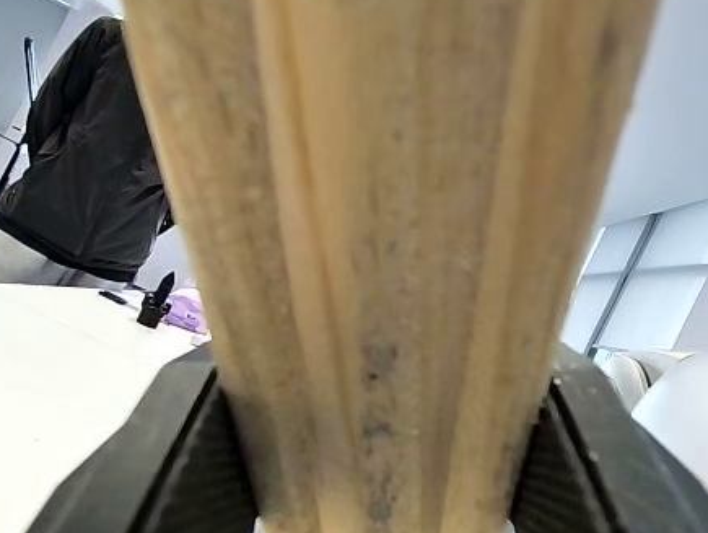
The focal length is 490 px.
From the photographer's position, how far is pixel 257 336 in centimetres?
5.9

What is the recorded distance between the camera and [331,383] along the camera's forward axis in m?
0.060

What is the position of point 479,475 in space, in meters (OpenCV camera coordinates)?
(0.018, 0.029, 0.066)

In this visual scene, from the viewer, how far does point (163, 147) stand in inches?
2.10

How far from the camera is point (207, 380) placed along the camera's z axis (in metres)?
0.070

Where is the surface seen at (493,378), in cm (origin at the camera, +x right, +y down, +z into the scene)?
(1.7, 1.4, 5.8)

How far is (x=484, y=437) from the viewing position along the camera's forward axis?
62 millimetres

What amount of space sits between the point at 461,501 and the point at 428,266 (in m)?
0.038

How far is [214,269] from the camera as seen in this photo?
2.23 inches

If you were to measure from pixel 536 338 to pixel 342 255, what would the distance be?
2.5 cm

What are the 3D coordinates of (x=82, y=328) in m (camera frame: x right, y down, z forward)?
(-0.480, 0.113, 0.918)

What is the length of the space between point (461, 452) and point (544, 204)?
0.114 ft

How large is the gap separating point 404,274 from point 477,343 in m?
0.012

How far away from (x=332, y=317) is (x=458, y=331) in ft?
0.048

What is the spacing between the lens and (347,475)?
0.067 metres

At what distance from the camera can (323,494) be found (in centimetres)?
6.9

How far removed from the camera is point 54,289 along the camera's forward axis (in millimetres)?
1075
